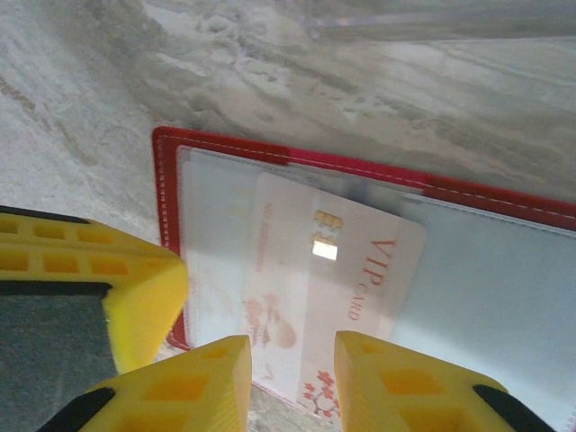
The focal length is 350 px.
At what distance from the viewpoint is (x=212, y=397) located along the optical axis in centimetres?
6.2

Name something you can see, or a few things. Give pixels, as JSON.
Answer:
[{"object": "clear sleeve", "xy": [486, 297]}]

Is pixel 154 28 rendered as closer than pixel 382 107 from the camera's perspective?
No

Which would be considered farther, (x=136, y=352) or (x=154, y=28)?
(x=154, y=28)

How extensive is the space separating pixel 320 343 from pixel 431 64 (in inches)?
3.79

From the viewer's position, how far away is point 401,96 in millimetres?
94

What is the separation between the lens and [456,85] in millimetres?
86

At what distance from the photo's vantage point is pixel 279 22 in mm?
105

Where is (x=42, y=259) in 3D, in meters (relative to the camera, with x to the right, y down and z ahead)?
(-0.064, 0.011, 0.090)

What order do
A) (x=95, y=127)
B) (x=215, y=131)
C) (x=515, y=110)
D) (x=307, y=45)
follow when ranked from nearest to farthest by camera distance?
(x=515, y=110) < (x=307, y=45) < (x=215, y=131) < (x=95, y=127)

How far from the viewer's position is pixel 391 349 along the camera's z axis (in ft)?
0.26

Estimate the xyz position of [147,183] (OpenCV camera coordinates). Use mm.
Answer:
(-64, -15, 158)

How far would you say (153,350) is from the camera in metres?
0.10

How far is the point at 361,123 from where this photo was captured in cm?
10.1

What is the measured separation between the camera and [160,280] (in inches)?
4.13

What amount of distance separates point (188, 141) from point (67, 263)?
0.206 ft

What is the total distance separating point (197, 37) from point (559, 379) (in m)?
0.15

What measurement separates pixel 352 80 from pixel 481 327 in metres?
0.08
